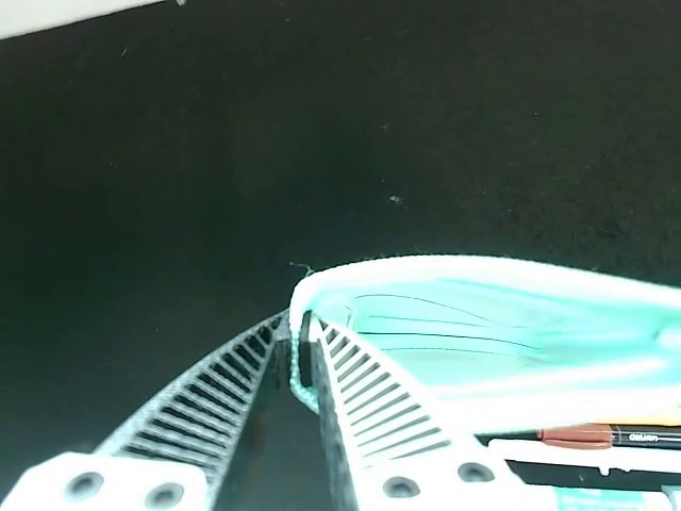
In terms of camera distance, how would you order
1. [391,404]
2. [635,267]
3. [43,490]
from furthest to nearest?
[635,267]
[391,404]
[43,490]

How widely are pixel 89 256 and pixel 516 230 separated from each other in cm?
31.0

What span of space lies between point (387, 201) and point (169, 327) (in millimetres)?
177

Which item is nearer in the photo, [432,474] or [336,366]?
[432,474]

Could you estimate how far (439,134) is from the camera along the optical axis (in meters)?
0.339

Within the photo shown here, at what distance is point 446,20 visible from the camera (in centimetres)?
36.0

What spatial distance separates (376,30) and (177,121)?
16.9cm

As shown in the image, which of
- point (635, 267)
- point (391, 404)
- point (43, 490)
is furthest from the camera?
point (635, 267)

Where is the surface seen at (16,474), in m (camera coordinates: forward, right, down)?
(0.339, -0.230, 0.154)

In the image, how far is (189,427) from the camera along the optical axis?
9.4cm

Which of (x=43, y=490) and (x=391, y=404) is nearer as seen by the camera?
(x=43, y=490)

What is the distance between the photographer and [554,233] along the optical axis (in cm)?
31.8

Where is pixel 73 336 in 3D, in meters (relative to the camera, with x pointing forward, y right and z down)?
(0.353, -0.195, 0.058)

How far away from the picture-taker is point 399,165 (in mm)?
338

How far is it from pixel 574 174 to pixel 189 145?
0.909ft

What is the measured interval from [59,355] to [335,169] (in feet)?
0.795

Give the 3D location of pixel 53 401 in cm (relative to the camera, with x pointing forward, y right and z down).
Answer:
(34.6, -20.6, 10.3)

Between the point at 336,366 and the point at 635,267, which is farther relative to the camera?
the point at 635,267

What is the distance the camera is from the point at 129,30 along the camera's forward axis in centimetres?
40.7

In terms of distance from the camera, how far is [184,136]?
372mm

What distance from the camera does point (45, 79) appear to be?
1.349 feet

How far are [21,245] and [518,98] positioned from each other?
38.9 centimetres

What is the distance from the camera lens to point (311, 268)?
0.332 m
